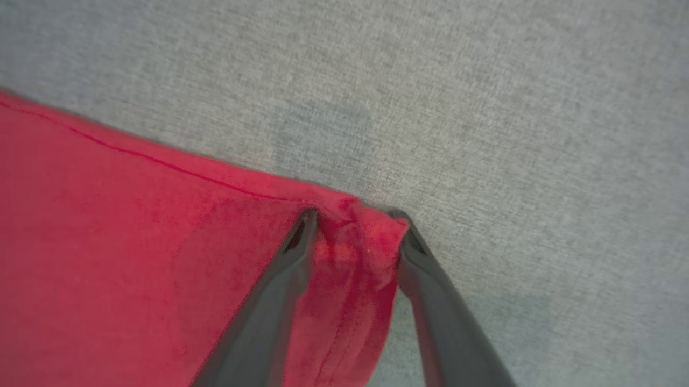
The distance of the surface at x=546, y=351 from the surface at x=574, y=335 is about 1.4 centimeters.
The surface at x=527, y=257 lies at roughly 10.1 centimeters from the camera.
From the lens, the surface at x=157, y=33 is about 8.7 centimeters away.
Measured from the camera, the surface at x=172, y=184 is 9.3 centimeters away.
